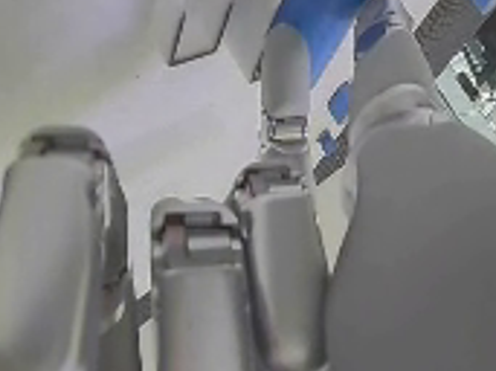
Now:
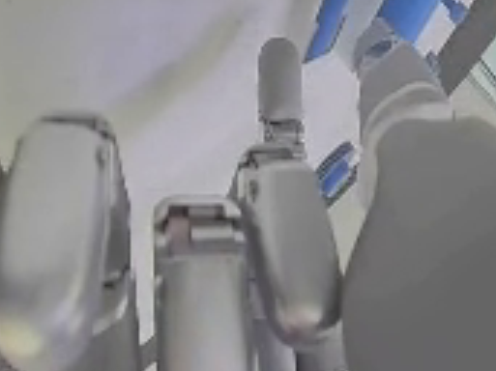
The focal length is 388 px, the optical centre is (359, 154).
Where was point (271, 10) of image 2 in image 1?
out of view
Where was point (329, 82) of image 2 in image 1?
[235, 90]
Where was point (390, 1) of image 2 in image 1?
out of view
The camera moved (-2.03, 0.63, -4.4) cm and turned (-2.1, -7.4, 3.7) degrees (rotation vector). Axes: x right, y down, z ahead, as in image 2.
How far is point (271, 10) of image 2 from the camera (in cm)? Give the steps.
Same point in image 1: out of view, so can't triangulate
Estimated depth ~ 13.9 cm
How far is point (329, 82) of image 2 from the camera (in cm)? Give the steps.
Same point in image 1: (235, 90)
Lens distortion: too large to triangulate
Estimated depth ~ 23.5 cm
